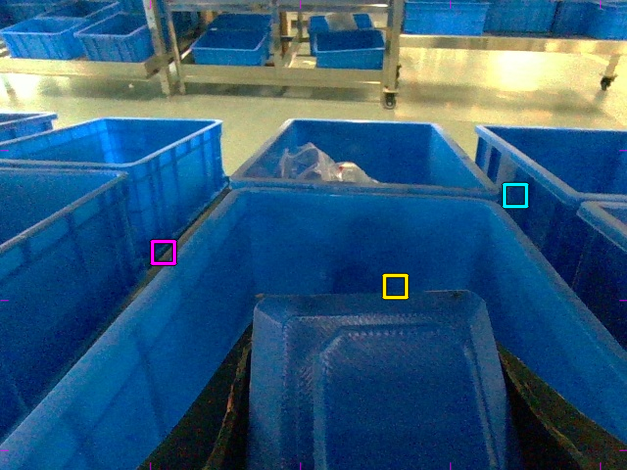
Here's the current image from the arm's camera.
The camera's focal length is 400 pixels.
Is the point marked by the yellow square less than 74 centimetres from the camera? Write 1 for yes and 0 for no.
1
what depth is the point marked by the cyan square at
66.3 centimetres
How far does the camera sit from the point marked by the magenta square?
68.0 centimetres
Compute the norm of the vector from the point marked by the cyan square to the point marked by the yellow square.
29.9 centimetres
